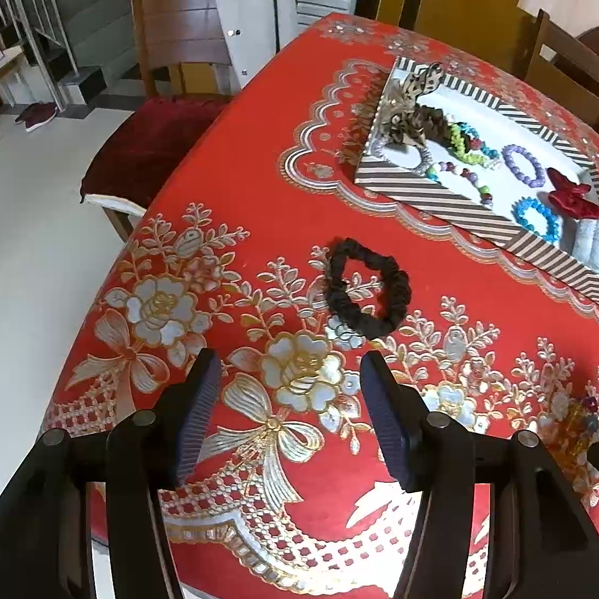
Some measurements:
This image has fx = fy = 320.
Operator: To drag the striped tray @ 407,186 across to the black scrunchie, does it go up or down in the image?
Robot: down
Operator: Should the striped tray @ 407,186 go left or right if it is to be horizontally centred in this photo?
Robot: left
Operator: Is the gripper opening of 10 centimetres wide enough to fit around the black scrunchie? Answer yes or no.
Robot: yes
